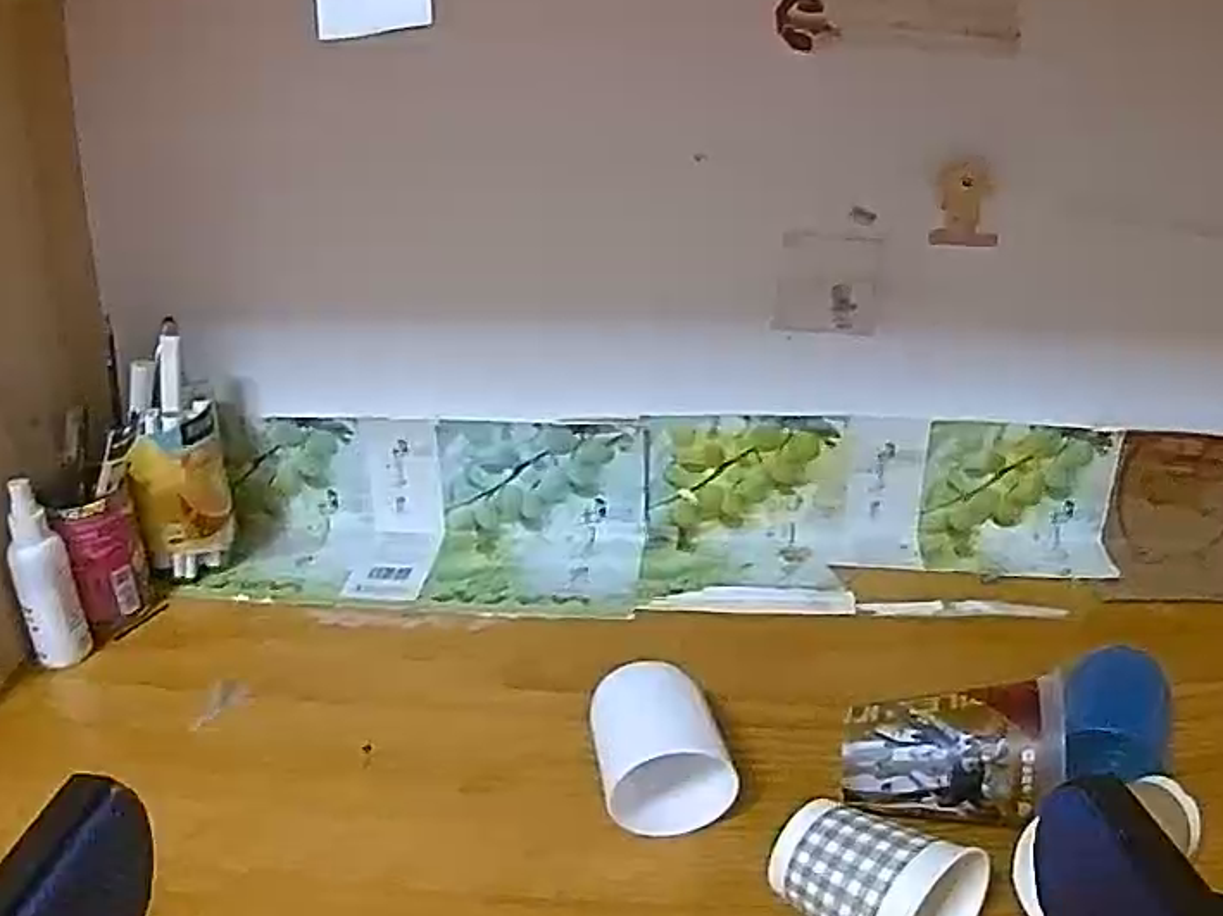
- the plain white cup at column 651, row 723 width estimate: 2.5 inches.
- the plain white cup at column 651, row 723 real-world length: 3.8 inches.
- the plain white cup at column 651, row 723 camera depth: 20.9 inches.
